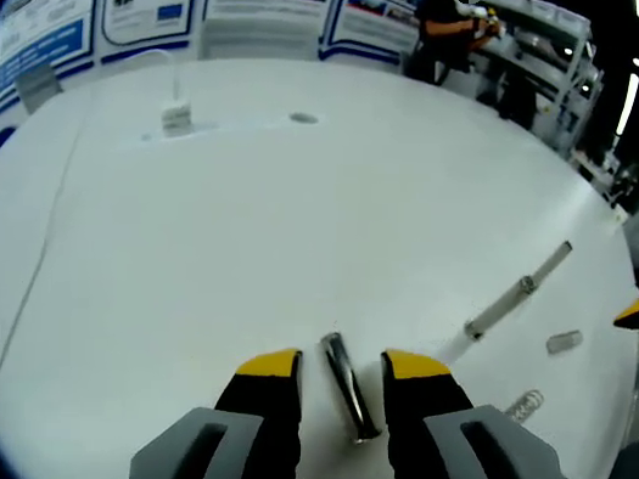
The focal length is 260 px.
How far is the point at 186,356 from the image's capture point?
0.112 meters

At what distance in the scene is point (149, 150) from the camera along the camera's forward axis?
0.743ft

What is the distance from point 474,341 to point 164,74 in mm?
758

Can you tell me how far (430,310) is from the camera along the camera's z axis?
0.158 meters

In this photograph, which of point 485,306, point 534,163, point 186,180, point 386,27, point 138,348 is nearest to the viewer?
point 138,348

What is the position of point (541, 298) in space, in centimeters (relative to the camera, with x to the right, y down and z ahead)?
(21.5, 6.1, 17.9)

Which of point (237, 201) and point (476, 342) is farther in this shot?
point (237, 201)

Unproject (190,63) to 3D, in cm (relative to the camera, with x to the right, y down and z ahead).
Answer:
(-39.6, -51.3, 56.5)

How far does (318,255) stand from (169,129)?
223mm

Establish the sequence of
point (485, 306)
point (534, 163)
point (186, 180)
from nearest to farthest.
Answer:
point (485, 306) → point (186, 180) → point (534, 163)

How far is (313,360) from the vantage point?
12.5 cm

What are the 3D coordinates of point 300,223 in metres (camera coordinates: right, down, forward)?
(-0.015, -0.012, 0.193)

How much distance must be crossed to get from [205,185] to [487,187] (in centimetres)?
35.8

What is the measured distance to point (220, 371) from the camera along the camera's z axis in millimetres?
111

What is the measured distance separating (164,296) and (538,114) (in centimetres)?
254.5

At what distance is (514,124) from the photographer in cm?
108.1

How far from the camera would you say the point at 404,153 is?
0.319 metres

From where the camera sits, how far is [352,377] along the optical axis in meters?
0.113

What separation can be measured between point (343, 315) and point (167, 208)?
153mm

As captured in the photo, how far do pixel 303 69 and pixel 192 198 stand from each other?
62.4 cm

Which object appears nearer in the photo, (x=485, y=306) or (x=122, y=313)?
(x=122, y=313)

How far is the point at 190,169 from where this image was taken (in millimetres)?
214

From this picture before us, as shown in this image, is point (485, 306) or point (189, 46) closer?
point (485, 306)
